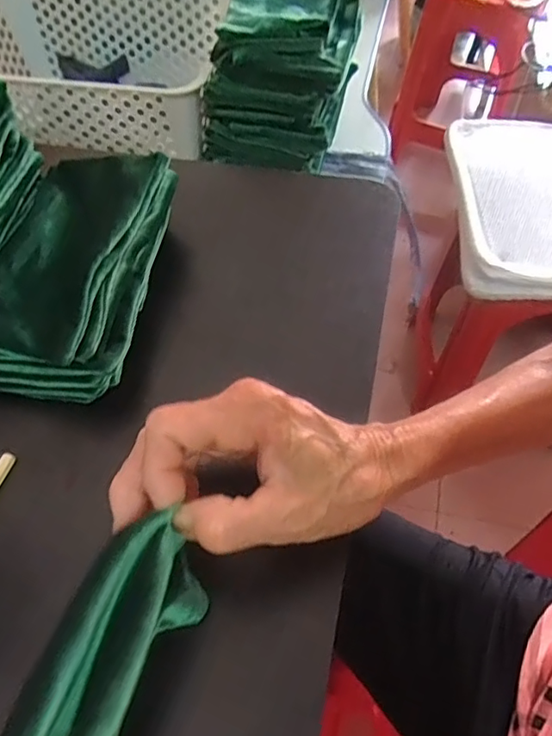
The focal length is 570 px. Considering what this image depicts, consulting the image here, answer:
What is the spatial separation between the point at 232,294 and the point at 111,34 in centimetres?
50.9

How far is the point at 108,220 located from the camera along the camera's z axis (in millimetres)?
361

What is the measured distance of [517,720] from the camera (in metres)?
0.357

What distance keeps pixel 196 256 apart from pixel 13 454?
19.7cm

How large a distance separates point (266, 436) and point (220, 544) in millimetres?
48

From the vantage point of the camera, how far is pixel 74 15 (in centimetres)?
71.4

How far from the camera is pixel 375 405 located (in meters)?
1.273

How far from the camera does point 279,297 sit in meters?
0.415

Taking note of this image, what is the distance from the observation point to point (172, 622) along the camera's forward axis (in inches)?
10.28

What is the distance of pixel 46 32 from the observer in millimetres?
732

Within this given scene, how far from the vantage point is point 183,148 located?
589 millimetres

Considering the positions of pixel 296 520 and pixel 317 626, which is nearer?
pixel 296 520

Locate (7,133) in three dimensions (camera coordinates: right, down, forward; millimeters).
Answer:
(-193, -168, 412)

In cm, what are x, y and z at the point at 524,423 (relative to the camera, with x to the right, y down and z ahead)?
(12.8, 2.9, 29.7)

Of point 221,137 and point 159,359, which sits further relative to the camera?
point 221,137

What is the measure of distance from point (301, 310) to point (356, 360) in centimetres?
6.1

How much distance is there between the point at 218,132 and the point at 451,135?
0.660 meters

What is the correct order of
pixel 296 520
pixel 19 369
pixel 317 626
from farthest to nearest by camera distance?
pixel 19 369 > pixel 317 626 > pixel 296 520

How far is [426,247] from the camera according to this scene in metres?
1.560

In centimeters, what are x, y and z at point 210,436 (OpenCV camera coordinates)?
(-2.8, 2.9, 23.9)

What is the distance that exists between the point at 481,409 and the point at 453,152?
0.907m

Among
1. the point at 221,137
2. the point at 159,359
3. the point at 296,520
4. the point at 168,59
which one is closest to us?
the point at 296,520

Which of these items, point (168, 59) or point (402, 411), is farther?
point (402, 411)
